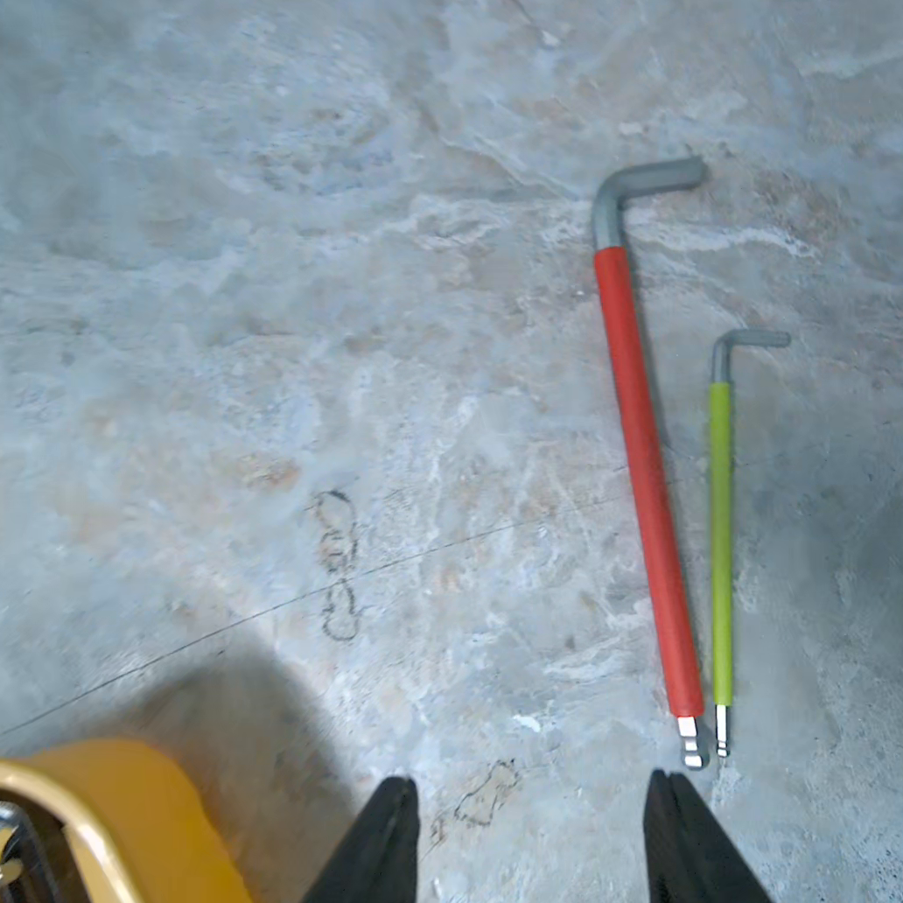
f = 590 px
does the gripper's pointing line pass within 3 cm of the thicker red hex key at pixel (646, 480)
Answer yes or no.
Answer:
No
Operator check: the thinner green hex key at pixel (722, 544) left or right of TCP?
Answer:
Right
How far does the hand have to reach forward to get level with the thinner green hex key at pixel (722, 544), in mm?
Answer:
139 mm
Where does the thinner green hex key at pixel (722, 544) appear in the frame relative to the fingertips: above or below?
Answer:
Above
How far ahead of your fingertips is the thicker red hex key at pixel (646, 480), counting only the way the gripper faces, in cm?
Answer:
14.6 cm
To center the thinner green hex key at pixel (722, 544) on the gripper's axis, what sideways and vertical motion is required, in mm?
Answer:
80 mm to the right / 42 mm down
